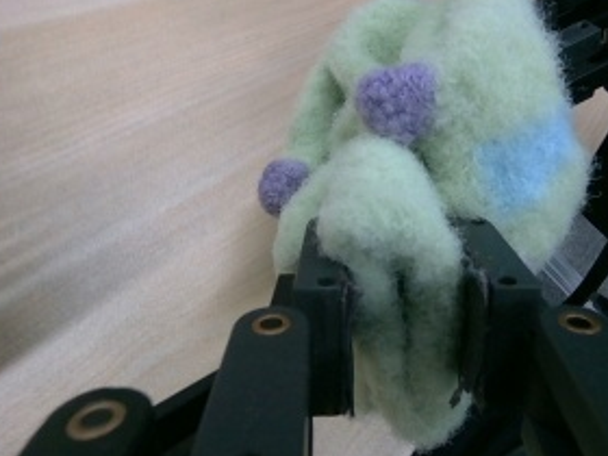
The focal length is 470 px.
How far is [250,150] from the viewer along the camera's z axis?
17.8cm

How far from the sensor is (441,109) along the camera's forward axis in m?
0.085

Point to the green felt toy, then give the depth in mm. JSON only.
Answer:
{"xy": [409, 270], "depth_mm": 79}

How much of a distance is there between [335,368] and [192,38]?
159mm

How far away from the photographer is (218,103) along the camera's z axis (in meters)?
0.182

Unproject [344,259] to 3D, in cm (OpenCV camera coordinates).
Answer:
(0.7, 0.5, 8.0)

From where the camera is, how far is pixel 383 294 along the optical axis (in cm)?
8.1

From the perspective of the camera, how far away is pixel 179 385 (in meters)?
0.133

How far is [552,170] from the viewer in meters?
0.087

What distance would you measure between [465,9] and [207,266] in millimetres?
104

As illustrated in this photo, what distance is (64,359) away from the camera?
4.98 inches

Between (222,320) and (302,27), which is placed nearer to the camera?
(222,320)

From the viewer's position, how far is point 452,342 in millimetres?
82

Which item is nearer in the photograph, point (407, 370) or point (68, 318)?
point (407, 370)

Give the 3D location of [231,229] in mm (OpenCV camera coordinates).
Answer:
(-23, 0, 160)

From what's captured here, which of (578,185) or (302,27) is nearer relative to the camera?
(578,185)

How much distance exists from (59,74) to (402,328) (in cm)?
14.2

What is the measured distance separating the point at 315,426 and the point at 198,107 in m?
0.117
